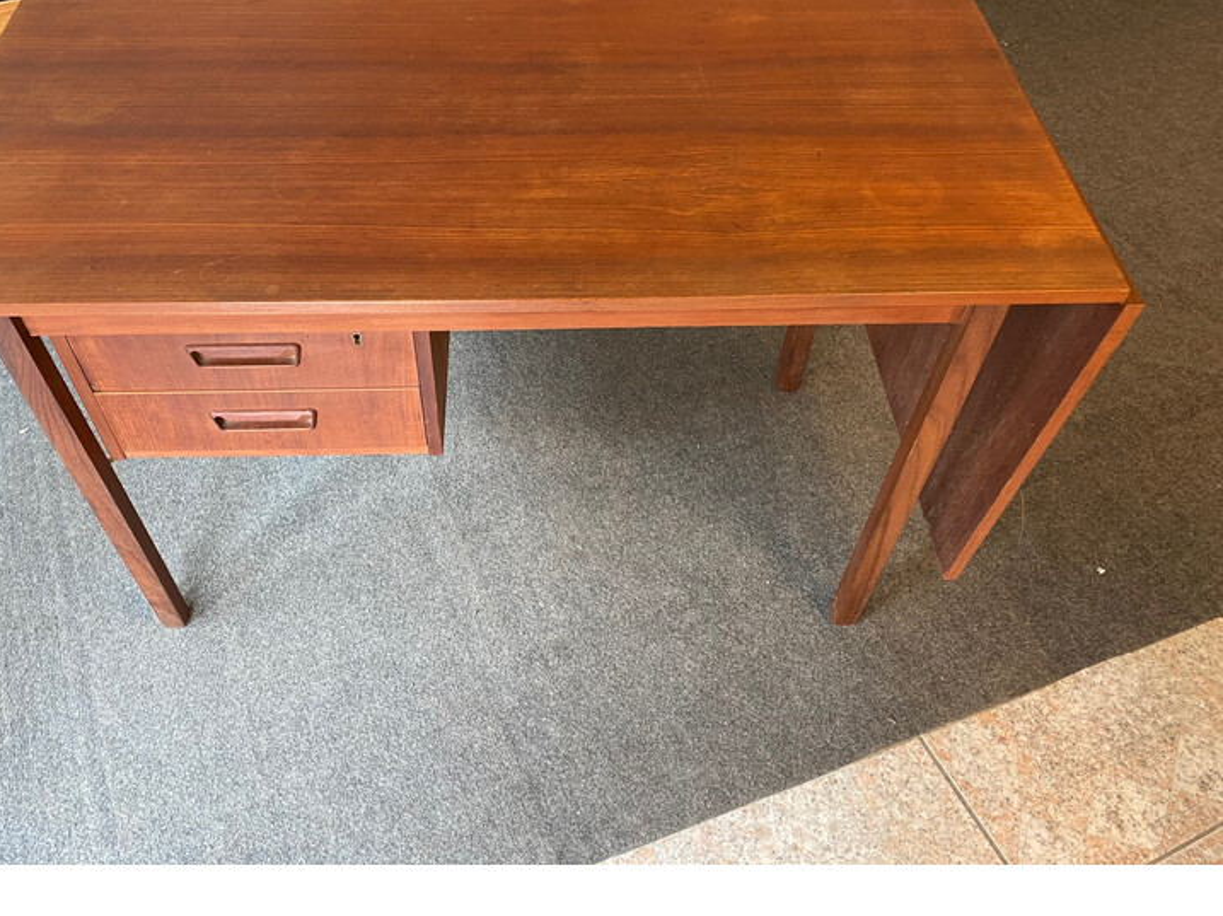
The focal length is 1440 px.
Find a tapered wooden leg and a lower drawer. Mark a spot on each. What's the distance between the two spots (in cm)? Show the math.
Tapered wooden leg: pixel (916, 452), depth ≈ 166.8 cm
Lower drawer: pixel (263, 422), depth ≈ 167.8 cm
Difference across the image ≈ 76.1 cm
Depth difference = 167.8 - 166.8 = 1.0 cm
Total distance = sqrt(difference across the image^2 + depth difference^2) = sqrt(76.1^2 + 1.0^2) = 76.1 cm
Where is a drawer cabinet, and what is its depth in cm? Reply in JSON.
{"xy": [260, 393], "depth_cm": 163.7}
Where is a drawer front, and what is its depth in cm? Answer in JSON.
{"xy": [244, 362], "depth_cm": 159.8}
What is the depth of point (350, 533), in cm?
206.2
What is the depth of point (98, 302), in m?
1.423
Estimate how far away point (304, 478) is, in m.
2.137
